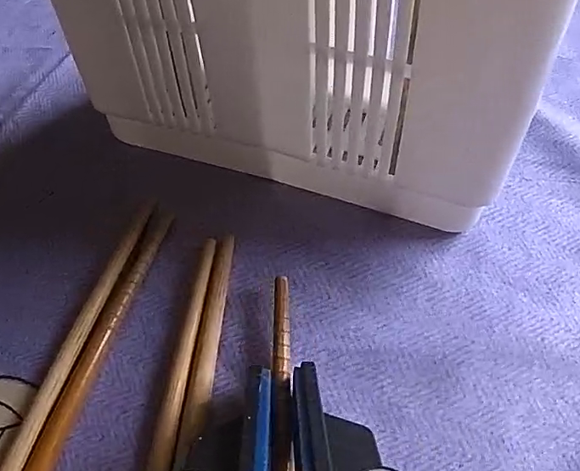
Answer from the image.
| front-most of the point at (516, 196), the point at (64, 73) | the point at (516, 196) |
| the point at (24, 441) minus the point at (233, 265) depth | -1.4 inches |
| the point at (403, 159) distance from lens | 5.4 inches |
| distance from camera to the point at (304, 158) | 6.0 inches |
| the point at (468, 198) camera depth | 5.5 inches |
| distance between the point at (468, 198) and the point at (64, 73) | 7.0 inches |
